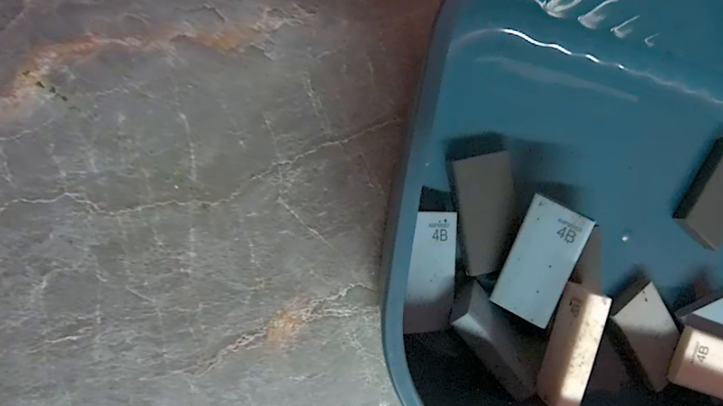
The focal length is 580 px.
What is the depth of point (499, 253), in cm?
23.5
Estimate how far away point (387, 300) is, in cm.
16.7
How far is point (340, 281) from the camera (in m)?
0.229
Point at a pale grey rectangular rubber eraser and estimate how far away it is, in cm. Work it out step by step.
Pixel: (429, 293)
Opposite edges: (426, 331), (435, 213)
Size in pixels = √((435 − 426)² + (331 − 213)²) = 118 px
Real size ≈ 4.4 cm
Distance from the camera = focal length × real size / size in pixels = 580 × 4.4 / 118 = 21.6 cm
